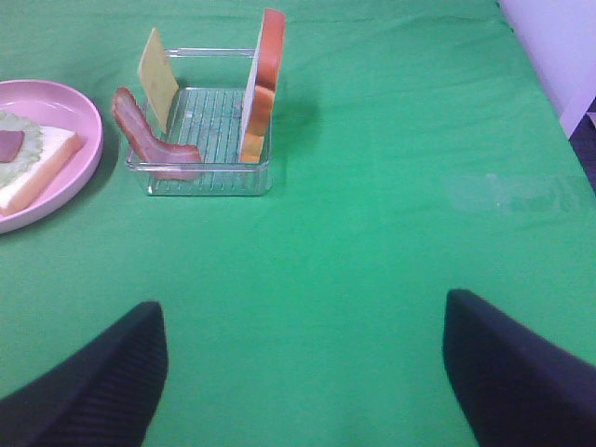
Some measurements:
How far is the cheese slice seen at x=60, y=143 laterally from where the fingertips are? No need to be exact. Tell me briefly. Close to 23 centimetres left.
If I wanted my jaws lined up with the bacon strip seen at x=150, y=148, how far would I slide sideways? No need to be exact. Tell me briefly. Approximately 14 centimetres left.
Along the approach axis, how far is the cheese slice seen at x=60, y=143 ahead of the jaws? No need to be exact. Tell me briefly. 37 centimetres from the fingertips.
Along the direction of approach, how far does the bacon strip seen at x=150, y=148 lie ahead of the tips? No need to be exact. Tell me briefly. About 36 centimetres along the axis.
